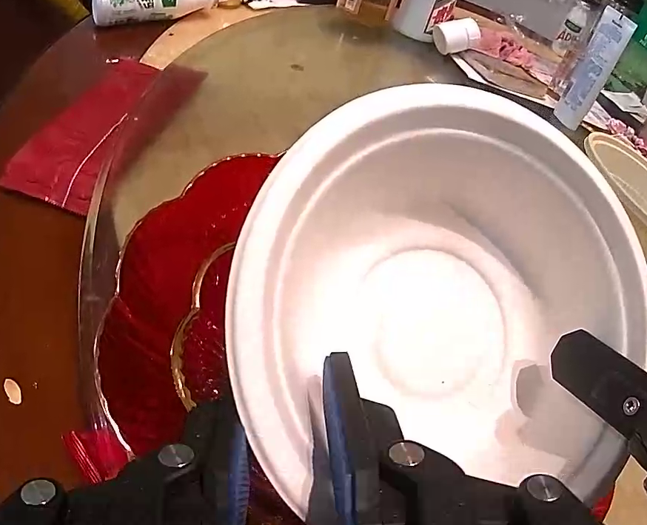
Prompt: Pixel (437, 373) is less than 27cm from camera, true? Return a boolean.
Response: True

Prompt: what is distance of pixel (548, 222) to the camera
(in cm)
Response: About 14.4cm.

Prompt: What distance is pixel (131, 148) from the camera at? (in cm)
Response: Around 27.7cm.

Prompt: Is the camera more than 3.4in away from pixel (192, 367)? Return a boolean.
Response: True

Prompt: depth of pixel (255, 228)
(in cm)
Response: Pixel (255, 228) sits about 10.1cm away.

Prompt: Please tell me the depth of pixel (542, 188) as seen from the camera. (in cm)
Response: Approximately 13.8cm.

